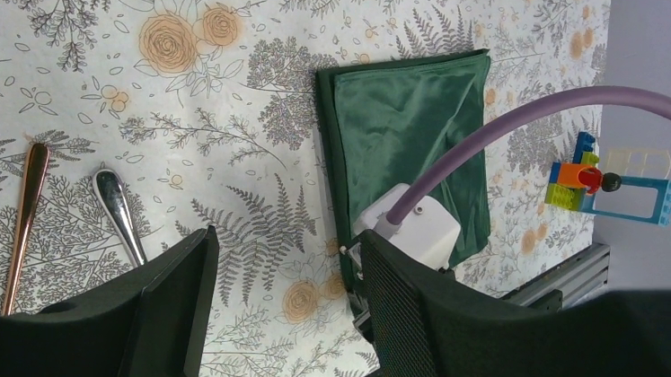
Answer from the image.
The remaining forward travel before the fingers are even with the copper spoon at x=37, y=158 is 0.076 metres.
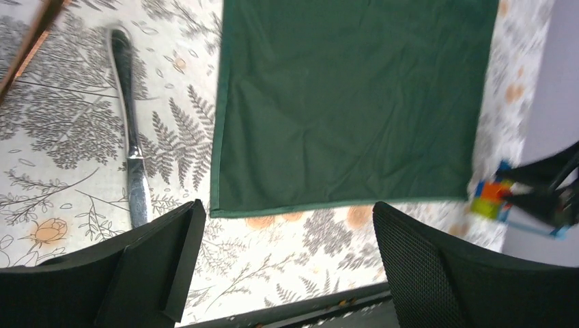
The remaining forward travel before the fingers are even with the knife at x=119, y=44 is 0.130 metres.
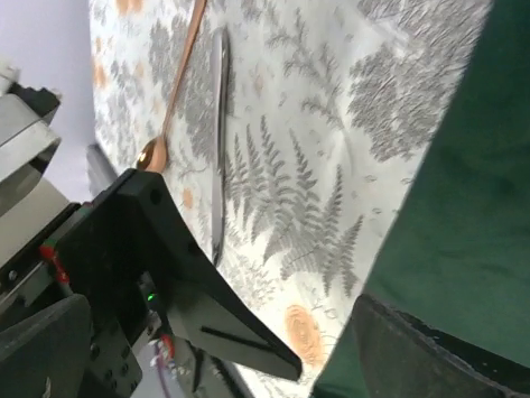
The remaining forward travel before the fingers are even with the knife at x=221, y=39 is 0.216 metres.
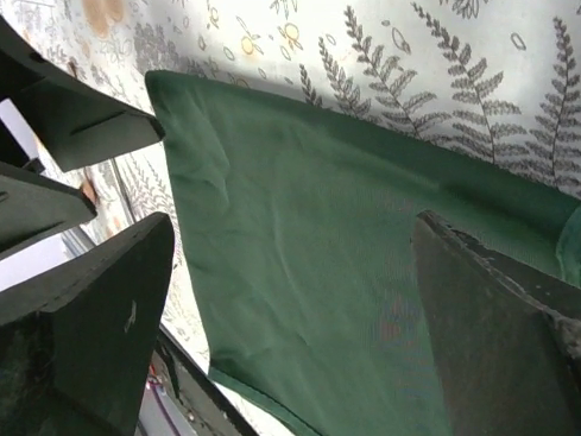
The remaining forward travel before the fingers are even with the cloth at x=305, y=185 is 0.056 metres.
